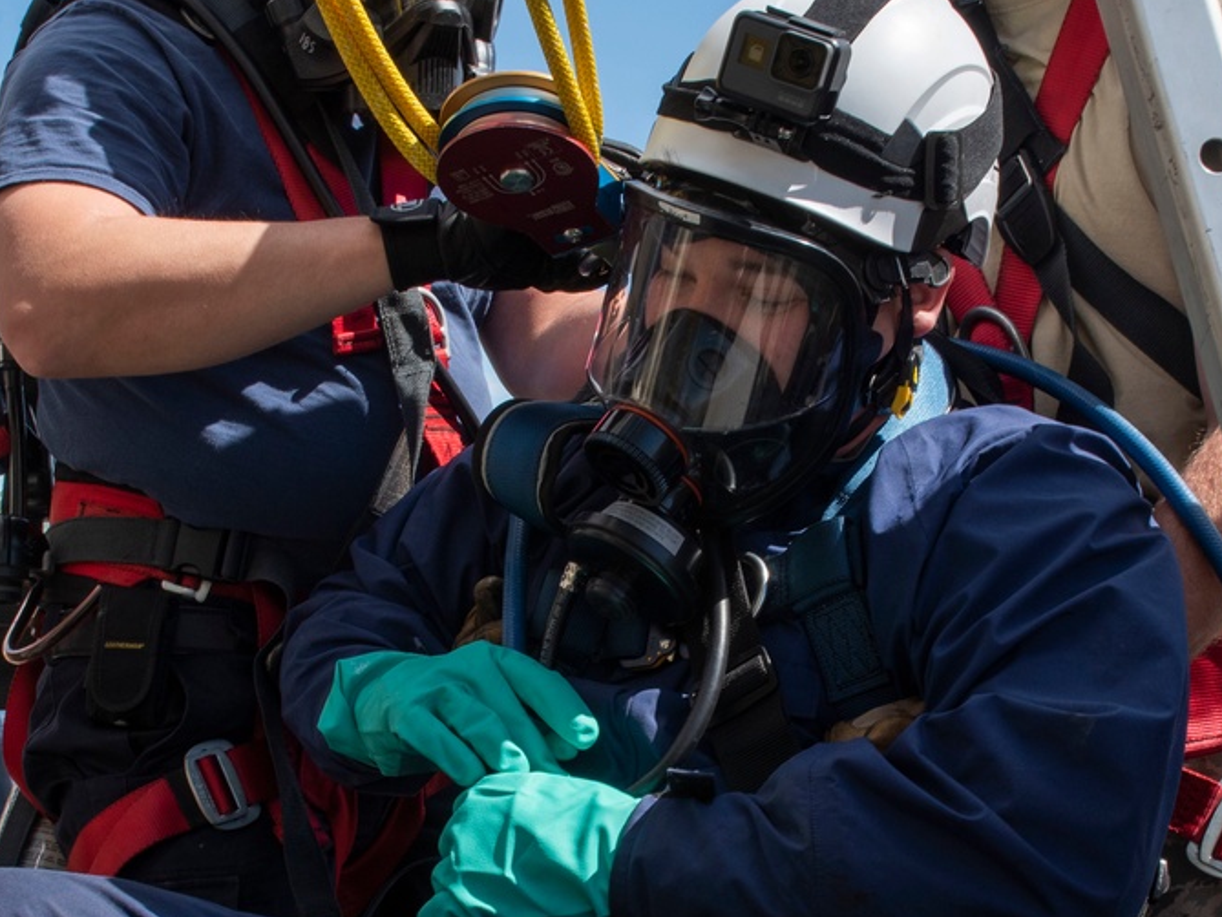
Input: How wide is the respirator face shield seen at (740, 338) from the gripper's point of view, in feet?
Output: 0.6
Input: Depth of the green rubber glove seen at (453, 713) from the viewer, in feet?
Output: 5.0
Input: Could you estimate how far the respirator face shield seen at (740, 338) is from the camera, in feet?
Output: 5.1
